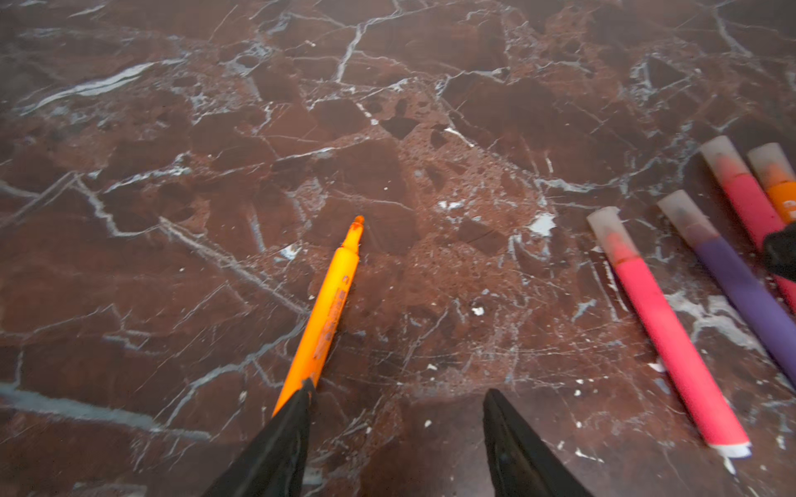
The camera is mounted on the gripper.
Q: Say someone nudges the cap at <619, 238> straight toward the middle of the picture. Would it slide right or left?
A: left
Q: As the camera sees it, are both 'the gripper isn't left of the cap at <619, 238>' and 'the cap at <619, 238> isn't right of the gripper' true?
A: no
